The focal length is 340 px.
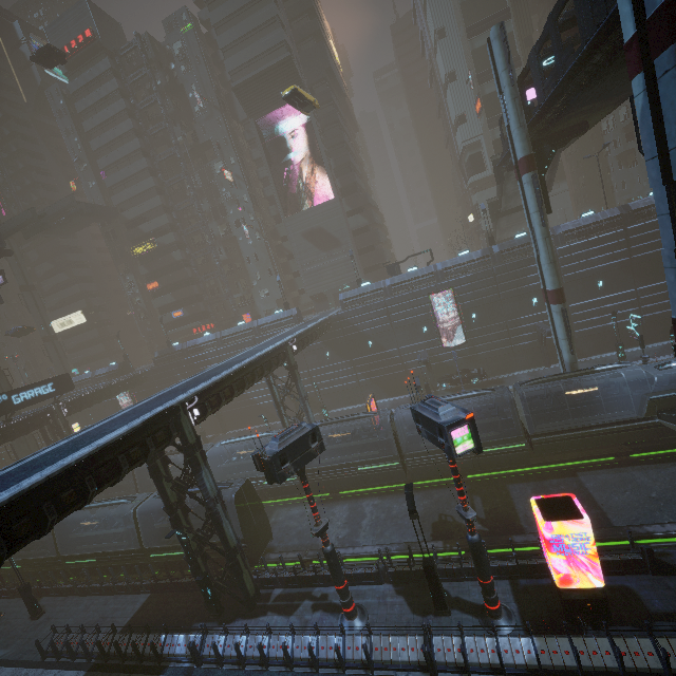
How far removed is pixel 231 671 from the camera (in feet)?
49.5

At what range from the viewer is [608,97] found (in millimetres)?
18719

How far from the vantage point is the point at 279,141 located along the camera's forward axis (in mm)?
67062

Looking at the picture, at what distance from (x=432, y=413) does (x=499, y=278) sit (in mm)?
28915

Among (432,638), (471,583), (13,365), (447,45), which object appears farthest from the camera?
(13,365)

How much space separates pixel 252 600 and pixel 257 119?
60.0 m

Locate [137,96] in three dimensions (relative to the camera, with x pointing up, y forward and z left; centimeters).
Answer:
(3916, 5484, 3248)

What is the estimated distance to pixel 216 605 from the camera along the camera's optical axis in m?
18.0

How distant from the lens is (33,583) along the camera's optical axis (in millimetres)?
24578

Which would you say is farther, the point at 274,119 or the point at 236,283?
the point at 274,119

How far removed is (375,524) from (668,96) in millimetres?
24512

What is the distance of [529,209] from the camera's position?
912 inches

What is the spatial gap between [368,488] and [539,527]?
11890 millimetres

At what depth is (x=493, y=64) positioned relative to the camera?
22203 millimetres

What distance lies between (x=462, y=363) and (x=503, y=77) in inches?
1041

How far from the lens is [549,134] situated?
22.2 meters

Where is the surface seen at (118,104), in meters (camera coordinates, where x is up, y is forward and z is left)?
(36.43, 52.62, 34.12)

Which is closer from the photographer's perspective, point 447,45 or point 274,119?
point 447,45

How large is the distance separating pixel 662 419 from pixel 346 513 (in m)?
20.7

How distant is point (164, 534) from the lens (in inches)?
915

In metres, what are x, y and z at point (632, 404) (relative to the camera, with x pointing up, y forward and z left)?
(-4.29, 21.95, -19.11)

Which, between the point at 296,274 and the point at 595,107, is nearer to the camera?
the point at 595,107

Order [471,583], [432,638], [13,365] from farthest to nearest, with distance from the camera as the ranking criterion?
[13,365], [471,583], [432,638]
